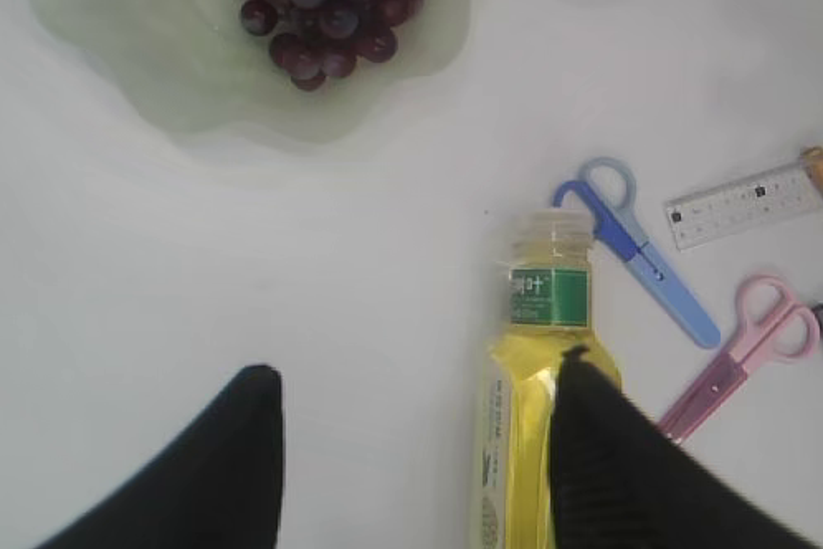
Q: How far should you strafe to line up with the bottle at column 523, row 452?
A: Right 5.2 centimeters.
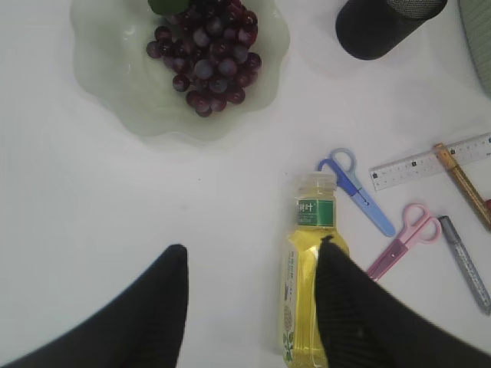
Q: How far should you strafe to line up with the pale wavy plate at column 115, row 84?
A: Left 14.1 centimeters.
